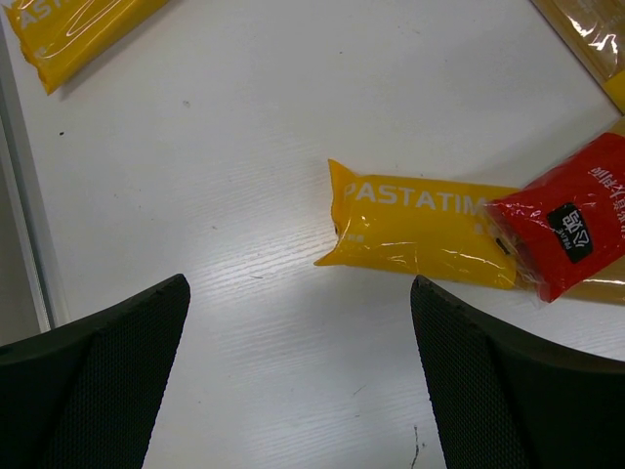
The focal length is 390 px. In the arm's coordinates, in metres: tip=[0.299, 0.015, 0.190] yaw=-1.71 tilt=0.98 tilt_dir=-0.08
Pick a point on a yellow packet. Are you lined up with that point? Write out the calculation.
Yellow packet: pixel (421, 229)
Where the gripper would land, going straight down: (322, 278)
Error right in the image ≈ 0.077 m
Error up in the image ≈ 0.037 m
Image right, in the arm's axes = (cos(yaw), sin(yaw)) = (cos(-1.71), sin(-1.71)) = (-0.139, -0.990)
Image up, in the arm's axes = (-sin(yaw), cos(yaw)) = (0.990, -0.139)
Move = error right × image right + error up × image up = 0.077 × (-0.139, -0.990) + 0.037 × (0.990, -0.139) = (0.026, -0.081) m
Target = tip + move = (0.299, 0.015) + (0.026, -0.081) = (0.325, -0.066) m
Length of the move = √(0.026² + (-0.081)²) = 0.085 m
Lined up (within 0.02 m)? 0.085 ≥ 0.02, so no
